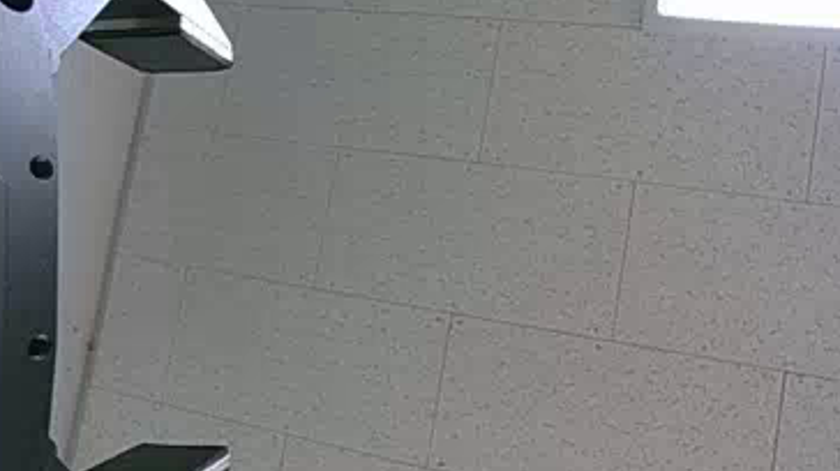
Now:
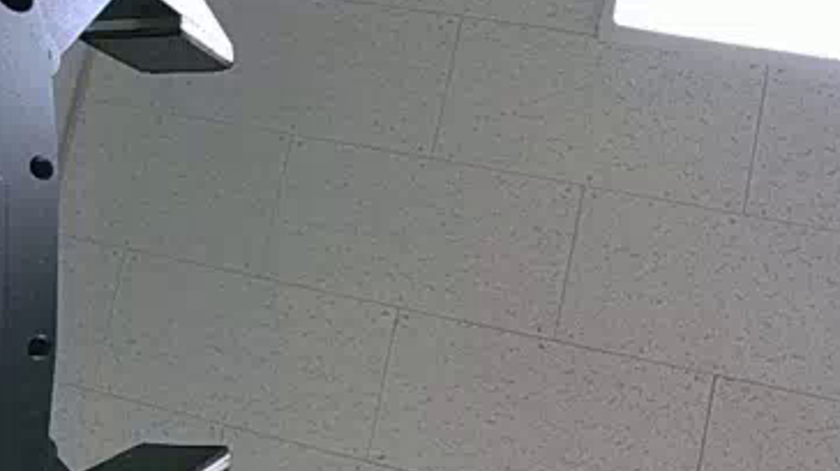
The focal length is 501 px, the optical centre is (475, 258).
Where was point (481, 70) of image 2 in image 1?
[523, 71]
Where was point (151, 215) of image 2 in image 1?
[208, 233]
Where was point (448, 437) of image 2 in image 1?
[508, 443]
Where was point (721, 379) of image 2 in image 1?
[792, 376]
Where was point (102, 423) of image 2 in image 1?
[171, 435]
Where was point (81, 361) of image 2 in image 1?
[150, 376]
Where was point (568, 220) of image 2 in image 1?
[621, 217]
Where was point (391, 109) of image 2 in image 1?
[435, 116]
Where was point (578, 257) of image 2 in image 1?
[632, 255]
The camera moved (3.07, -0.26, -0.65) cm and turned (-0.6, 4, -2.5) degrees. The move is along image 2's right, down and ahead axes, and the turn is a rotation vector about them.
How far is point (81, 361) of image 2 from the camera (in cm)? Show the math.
Same point in image 1: (150, 376)
Lens distortion: small
Corrected for the turn = (150, 376) rotated by (0.6, -4, 2.5) degrees = (94, 361)
Shift in x = 94 - 81 = 13 px
Pixels from centre = 94 - 475 = -381 px
Depth = (focal length · move right - pixels from centre · move ahead) / shift = (501 · 3.07 - (-381) · (-0.65)) / 13 = (1538.07 - 247.65) / 13 = 1290.42 / 13 = 99.3 cm
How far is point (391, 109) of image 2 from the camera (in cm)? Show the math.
Same point in image 1: (435, 116)
Lens distortion: small
Corrected for the turn = (435, 116) rotated by (0.6, -4, 2.5) degrees = (406, 107)
Shift in x = 406 - 391 = 15 px
Pixels from centre = 406 - 475 = -69 px
Depth = (focal length · move right - pixels from centre · move ahead) / shift = (501 · 3.07 - (-69) · (-0.65)) / 15 = (1538.07 - 44.85) / 15 = 1493.22 / 15 = 99.5 cm
